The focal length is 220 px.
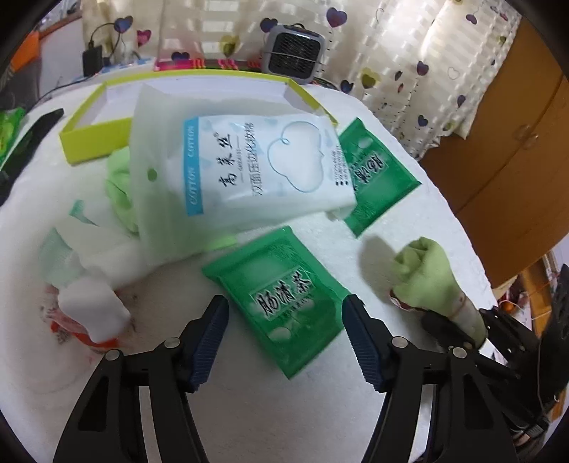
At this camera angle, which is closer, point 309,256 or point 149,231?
point 149,231

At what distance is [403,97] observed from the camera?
0.640 m

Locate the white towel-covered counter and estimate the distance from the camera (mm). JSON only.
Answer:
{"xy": [409, 213], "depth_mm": 232}

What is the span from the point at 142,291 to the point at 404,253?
179mm

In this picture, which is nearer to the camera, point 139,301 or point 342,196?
point 139,301

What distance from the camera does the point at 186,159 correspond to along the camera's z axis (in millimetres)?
107

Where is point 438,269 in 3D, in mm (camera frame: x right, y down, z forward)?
(106, 19, 122)

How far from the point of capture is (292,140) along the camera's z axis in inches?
4.95

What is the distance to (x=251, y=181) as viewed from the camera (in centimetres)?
11.8

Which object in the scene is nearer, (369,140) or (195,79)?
(369,140)

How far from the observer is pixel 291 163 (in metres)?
0.127

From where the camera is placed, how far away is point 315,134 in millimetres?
128

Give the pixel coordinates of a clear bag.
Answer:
[255, 167]

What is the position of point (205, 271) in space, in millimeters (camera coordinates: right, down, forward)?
(-46, 17, 122)

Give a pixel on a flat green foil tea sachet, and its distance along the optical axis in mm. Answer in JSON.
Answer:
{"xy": [281, 298], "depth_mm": 120}

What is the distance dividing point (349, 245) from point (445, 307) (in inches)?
3.70

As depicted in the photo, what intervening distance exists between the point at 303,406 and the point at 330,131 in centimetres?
17.5

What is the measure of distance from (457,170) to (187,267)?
3.514 feet

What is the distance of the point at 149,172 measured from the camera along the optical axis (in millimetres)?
98

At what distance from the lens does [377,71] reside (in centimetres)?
49.3
